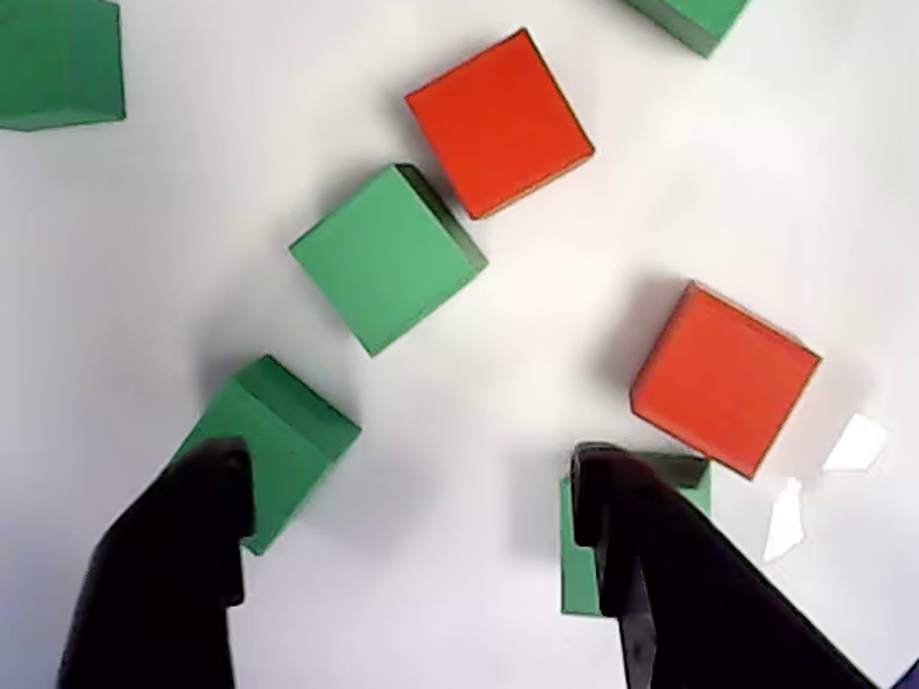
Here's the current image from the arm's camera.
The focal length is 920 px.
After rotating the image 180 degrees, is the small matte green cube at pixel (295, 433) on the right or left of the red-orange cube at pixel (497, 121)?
right
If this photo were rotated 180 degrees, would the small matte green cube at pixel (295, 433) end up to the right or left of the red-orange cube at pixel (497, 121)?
right
